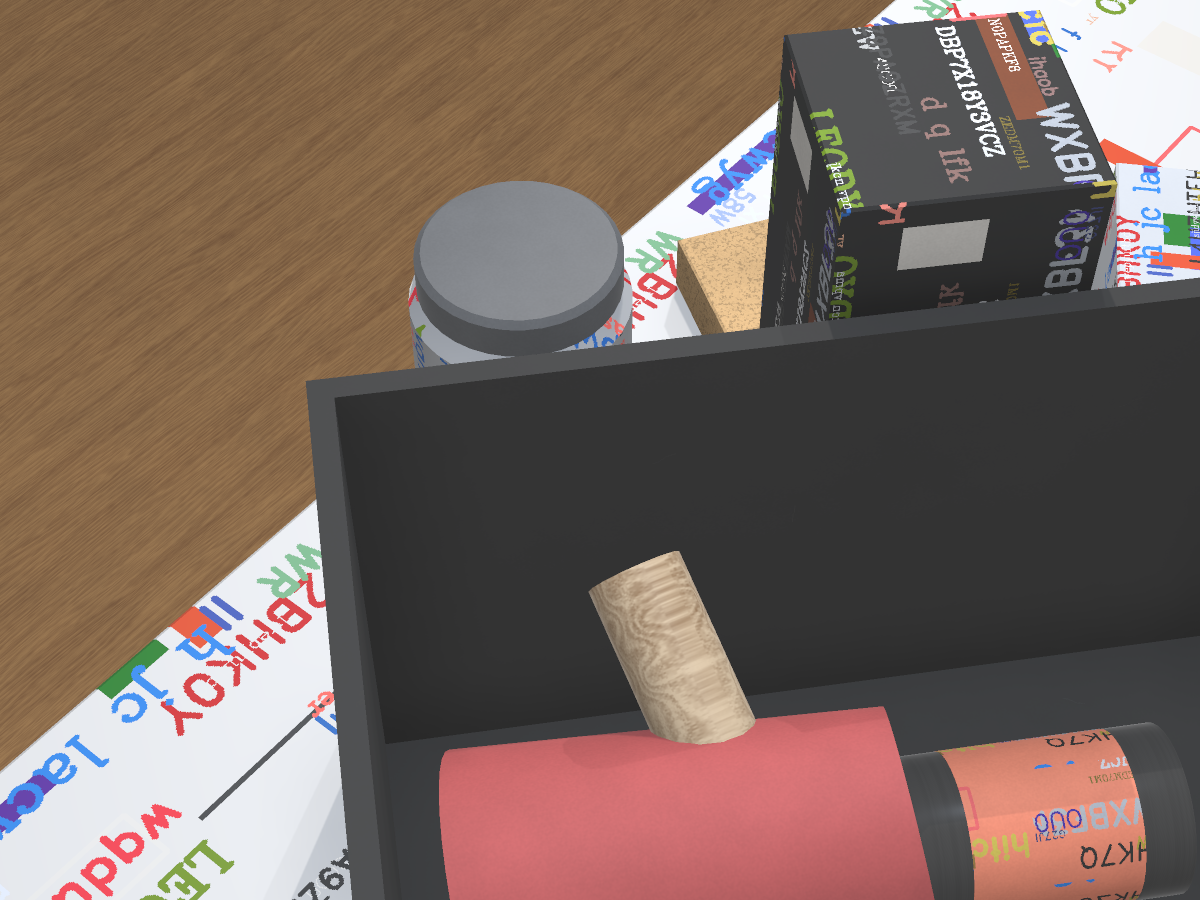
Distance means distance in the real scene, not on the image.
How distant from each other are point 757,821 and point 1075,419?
0.17m

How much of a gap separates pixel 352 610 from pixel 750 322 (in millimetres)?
297

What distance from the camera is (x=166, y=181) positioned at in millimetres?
2164

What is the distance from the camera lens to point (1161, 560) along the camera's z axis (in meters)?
0.66

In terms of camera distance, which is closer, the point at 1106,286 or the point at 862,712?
the point at 862,712

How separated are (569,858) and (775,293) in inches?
8.62

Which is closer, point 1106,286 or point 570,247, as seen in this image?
point 570,247

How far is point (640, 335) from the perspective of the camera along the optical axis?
0.79 m

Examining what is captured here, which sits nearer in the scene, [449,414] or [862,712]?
[862,712]

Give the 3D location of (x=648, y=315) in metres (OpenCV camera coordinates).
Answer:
(0.018, -0.051, 0.797)

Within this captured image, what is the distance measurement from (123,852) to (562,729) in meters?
0.14

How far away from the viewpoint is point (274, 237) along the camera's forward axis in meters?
2.11

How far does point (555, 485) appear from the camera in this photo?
58.4cm

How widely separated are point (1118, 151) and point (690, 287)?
0.650 feet

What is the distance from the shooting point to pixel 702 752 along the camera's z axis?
50.8 cm

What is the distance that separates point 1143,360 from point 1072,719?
146 mm

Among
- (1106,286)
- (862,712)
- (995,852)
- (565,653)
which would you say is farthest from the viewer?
(1106,286)

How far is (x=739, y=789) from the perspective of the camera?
498 millimetres

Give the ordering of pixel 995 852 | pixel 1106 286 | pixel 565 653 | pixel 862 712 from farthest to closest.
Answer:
pixel 1106 286 > pixel 565 653 > pixel 995 852 > pixel 862 712

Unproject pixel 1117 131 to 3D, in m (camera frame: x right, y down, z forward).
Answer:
(0.212, -0.130, 0.863)

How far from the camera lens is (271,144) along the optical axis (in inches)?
86.63

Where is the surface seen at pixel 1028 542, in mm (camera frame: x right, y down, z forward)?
(130, 28, 641)

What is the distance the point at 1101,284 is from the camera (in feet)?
2.46
